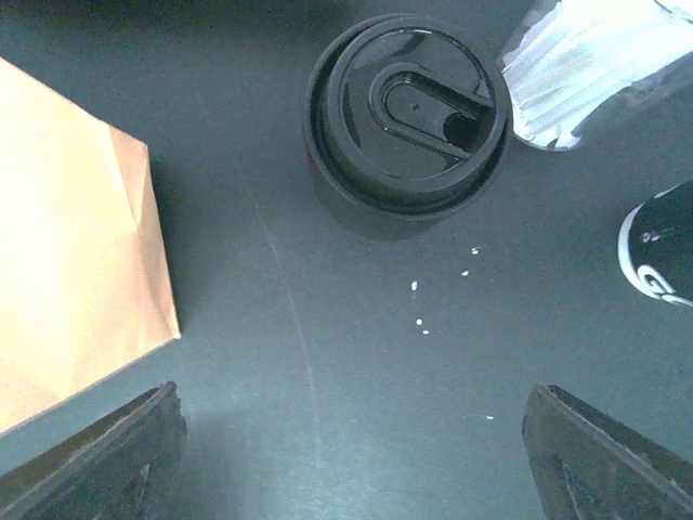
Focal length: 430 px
compared to the bag @ [88, 306], the black sip lid is more to the right in this shot.
The vertical direction in the picture that takes the bag @ [88, 306] to the black sip lid is up.
